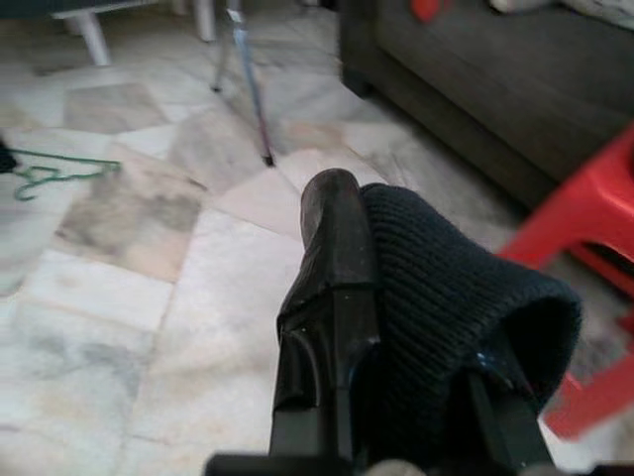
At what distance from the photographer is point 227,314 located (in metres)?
0.85

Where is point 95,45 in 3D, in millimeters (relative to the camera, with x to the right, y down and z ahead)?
(-724, -612, 1299)

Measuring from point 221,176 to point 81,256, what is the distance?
0.39 metres

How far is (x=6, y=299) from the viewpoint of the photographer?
2.684ft

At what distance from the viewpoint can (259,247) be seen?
37.85 inches

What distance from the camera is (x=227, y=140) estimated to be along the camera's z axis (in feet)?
3.91

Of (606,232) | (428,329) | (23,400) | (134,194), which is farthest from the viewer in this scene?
(134,194)

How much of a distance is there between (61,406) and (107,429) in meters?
0.10

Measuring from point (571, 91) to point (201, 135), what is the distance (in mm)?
941

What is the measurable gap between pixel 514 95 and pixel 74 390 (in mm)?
1068

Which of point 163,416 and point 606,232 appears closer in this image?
point 606,232

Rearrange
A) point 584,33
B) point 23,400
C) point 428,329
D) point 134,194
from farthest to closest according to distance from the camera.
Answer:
point 134,194 → point 584,33 → point 23,400 → point 428,329

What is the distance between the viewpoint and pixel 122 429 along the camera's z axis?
70.1cm

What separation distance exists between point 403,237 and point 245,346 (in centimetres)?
79.6

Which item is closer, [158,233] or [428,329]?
[428,329]

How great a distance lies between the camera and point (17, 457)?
66.1 centimetres

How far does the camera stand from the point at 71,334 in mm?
790

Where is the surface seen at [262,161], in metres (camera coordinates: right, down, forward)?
(-0.162, -0.207, 1.149)

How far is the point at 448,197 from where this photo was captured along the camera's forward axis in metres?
1.13

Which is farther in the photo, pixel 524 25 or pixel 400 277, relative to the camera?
pixel 524 25

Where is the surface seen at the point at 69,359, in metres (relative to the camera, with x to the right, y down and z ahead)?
(-0.473, 0.238, 0.761)

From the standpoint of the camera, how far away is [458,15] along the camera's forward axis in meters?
0.93

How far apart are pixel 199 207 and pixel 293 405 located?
99.5 centimetres
